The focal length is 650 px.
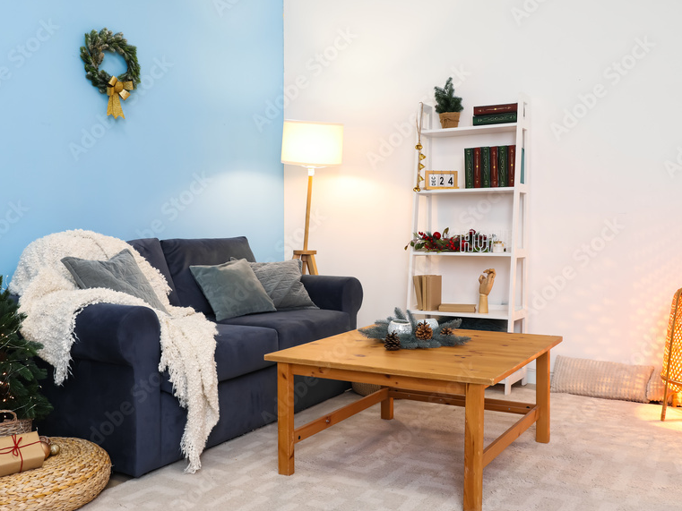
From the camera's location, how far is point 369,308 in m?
4.54

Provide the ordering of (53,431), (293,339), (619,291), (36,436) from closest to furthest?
(36,436) → (53,431) → (293,339) → (619,291)

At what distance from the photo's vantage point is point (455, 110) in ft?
13.2

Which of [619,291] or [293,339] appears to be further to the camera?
[619,291]

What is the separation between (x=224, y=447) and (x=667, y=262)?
2580 millimetres

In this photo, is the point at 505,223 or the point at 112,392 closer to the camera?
the point at 112,392

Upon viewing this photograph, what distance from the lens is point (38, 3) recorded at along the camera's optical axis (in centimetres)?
311

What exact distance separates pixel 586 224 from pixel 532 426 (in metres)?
1.36

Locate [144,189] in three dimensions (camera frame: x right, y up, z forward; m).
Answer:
(-1.12, 0.38, 3.71)

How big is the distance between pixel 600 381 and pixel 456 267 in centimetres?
112

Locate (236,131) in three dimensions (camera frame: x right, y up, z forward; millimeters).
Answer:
(-705, 839, 4382)

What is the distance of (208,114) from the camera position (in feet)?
13.6

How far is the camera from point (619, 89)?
12.1ft

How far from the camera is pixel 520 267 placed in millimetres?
4005

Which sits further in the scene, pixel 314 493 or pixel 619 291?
pixel 619 291

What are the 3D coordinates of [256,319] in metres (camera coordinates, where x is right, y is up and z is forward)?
(-0.42, -0.33, 3.28)

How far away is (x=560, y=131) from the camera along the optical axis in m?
3.85

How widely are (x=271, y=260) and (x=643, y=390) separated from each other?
260cm

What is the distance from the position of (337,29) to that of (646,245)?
2.53 m

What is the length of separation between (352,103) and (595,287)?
80.5 inches

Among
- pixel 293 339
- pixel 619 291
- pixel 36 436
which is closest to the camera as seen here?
pixel 36 436

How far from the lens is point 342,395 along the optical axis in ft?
12.1

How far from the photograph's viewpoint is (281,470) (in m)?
2.43
